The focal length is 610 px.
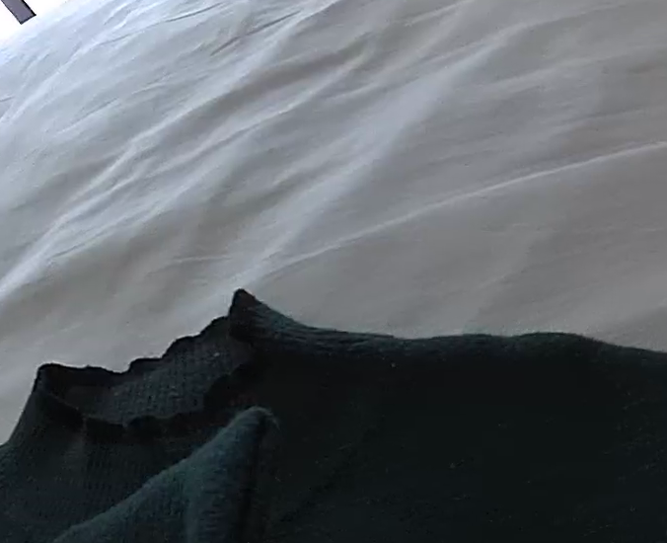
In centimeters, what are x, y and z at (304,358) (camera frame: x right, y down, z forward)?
(-1.0, 3.0, 20.5)

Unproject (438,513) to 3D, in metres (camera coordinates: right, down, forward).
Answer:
(0.032, 0.066, 0.161)

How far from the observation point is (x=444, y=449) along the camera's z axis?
0.174 m

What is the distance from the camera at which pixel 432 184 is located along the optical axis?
0.277m

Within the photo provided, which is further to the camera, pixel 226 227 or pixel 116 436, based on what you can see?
pixel 226 227

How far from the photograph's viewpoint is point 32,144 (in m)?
0.521

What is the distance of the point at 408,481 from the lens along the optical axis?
0.170 m

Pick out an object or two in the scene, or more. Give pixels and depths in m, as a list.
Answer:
- dark green knitted sweater (553,523): 0.153 m
- wrinkled white sheet (405,109): 0.329 m

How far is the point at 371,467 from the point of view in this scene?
0.578 ft

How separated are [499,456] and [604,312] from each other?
0.071m

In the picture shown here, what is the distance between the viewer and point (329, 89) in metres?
0.375

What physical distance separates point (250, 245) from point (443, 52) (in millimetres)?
182

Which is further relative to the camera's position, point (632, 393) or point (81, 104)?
point (81, 104)

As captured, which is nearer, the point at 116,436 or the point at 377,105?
the point at 116,436

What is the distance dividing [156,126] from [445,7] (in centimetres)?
22.9

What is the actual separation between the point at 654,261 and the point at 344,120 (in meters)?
0.189

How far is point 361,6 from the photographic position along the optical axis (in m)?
0.459

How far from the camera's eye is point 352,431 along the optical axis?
0.186 meters
